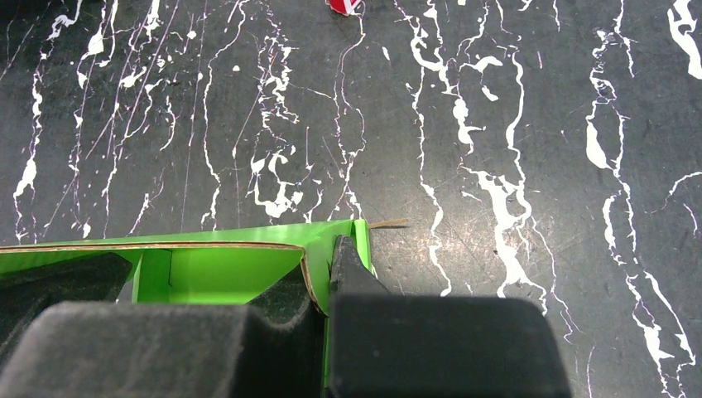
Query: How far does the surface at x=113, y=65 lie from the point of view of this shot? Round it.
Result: around 26 centimeters
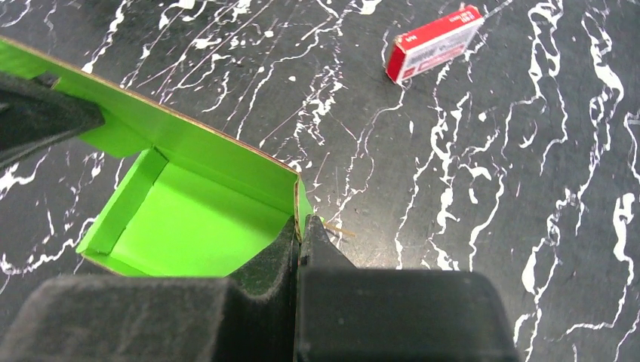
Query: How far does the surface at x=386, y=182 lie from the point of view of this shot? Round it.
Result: around 24 centimeters
